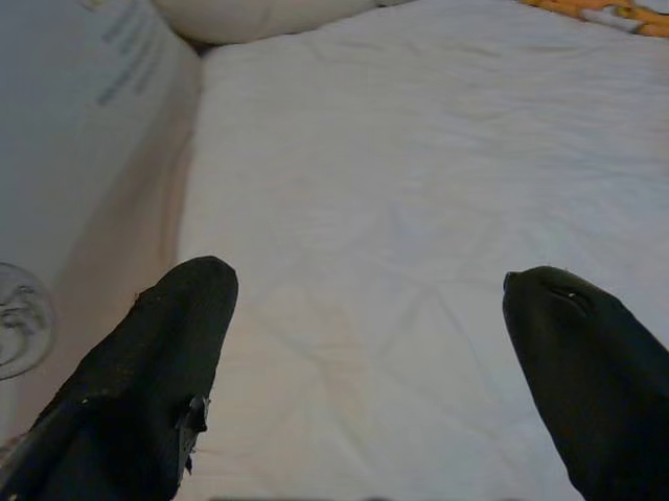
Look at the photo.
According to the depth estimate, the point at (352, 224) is 44.2 cm from the camera.
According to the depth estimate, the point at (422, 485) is 25.6 cm from the camera.
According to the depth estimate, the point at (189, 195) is 53.4 cm from the camera.
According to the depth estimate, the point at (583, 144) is 48.5 cm from the camera.
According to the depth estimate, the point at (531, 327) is 8.9 cm from the camera.
